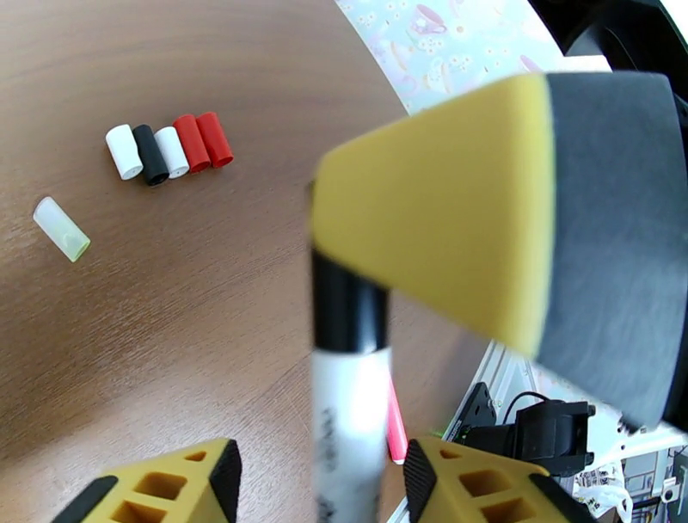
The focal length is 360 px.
The spot at (222,362) is how far from the camera? Roughly is fine. It's about 8 inches away.
Estimate the distance from the camera to the spot at (125,174). Roughly is fine. The camera is 7 inches from the spot at (125,174).
Is the white pen located at (347,414) or is the spot at (273,316) the farther one from the camera? Probably the spot at (273,316).
